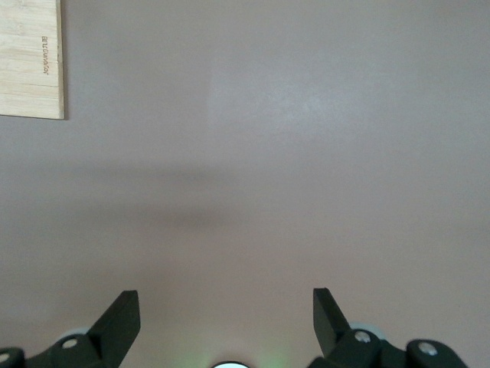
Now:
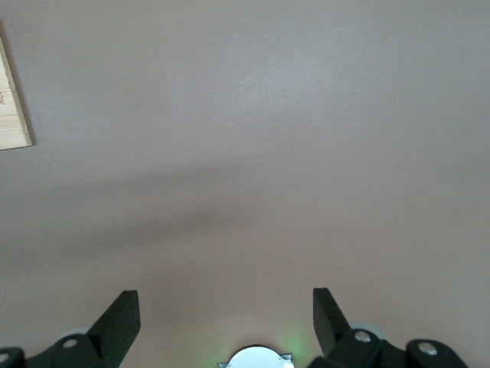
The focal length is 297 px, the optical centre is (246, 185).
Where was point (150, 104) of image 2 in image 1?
[188, 105]
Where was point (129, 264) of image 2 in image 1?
[129, 255]
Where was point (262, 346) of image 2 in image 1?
[240, 364]
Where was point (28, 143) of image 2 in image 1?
[61, 117]
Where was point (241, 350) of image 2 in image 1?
[219, 365]
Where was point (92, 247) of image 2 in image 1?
[97, 231]
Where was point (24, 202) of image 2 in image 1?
[42, 173]
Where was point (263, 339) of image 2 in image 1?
[242, 355]
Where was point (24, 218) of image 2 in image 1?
[37, 188]
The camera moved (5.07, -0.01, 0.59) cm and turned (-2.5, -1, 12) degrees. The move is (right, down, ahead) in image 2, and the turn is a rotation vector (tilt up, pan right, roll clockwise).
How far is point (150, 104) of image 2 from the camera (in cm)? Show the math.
In image 1: (188, 105)
Lens distortion: small
Without the rotation = (188, 105) rotated by (2.5, 1, -12) degrees = (176, 105)
Parallax in x = 176 - 150 = 26 px
Pixels from centre = 176 - 246 = -70 px
Depth = (focal length * move right - pixels from centre * move ahead) / parallax = (297 * 5.07 - (-70) * 0.59) / 26 = (1505.79 - (-41.3)) / 26 = 1547.09 / 26 = 59.5 cm
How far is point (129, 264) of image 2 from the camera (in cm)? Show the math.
In image 1: (129, 255)
Lens distortion: small
Without the rotation = (129, 255) rotated by (2.5, 1, -12) degrees = (152, 263)
Parallax in x = 152 - 129 = 23 px
Pixels from centre = 152 - 246 = -94 px
Depth = (focal length * move right - pixels from centre * move ahead) / parallax = (297 * 5.07 - (-94) * 0.59) / 23 = (1505.79 - (-55.46)) / 23 = 1561.25 / 23 = 67.9 cm
